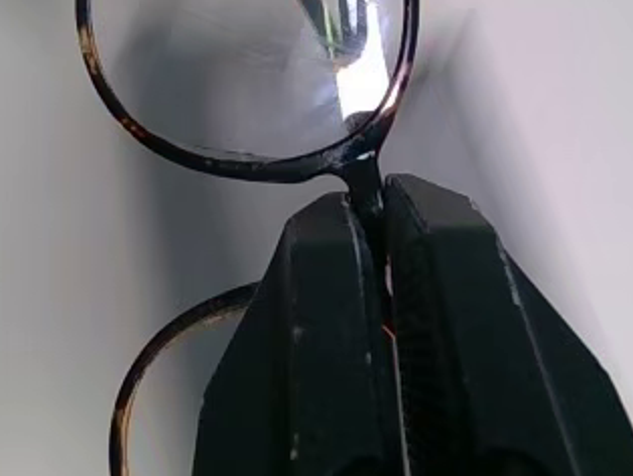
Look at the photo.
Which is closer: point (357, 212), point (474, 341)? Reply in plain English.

Closer: point (474, 341)

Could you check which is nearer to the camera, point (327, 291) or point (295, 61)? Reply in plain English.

Point (327, 291), I think.

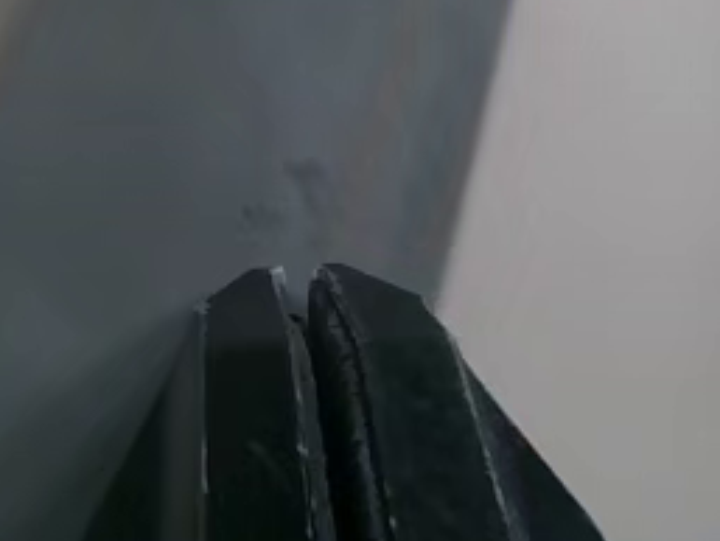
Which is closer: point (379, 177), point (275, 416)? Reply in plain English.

Closer: point (275, 416)

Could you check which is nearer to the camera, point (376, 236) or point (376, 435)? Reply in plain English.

Point (376, 435), I think.

